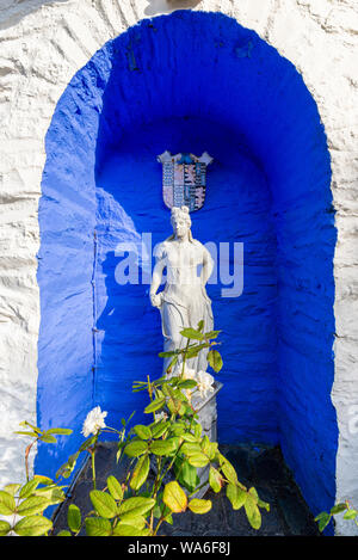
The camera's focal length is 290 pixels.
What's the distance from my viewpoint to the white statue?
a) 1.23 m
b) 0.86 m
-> a) 1.23 m
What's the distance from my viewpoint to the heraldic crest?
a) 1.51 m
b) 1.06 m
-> a) 1.51 m
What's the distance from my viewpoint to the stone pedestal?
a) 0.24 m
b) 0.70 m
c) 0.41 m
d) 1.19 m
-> d) 1.19 m
